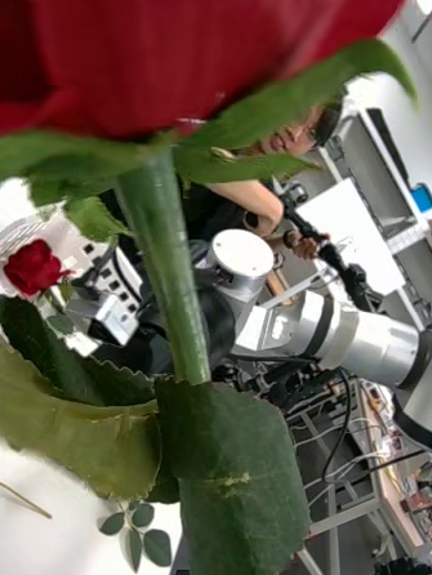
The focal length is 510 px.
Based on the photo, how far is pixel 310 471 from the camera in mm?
3690

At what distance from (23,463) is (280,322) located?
344 millimetres

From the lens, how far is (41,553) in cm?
53.5

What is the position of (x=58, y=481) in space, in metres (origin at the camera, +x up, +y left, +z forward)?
(-0.243, 0.197, 0.617)

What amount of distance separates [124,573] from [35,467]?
0.184 meters

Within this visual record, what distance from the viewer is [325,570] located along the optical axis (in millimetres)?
2940

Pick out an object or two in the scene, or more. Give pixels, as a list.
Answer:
- red rose (166,10)

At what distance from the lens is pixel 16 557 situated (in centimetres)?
50.5

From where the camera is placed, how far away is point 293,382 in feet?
3.644

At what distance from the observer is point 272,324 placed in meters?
0.575

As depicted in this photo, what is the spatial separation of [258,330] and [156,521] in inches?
14.62

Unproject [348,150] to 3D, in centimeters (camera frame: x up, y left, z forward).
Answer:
(129.3, -126.0, 487.9)

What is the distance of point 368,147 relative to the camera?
191.44 inches

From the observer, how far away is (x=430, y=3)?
4394 mm
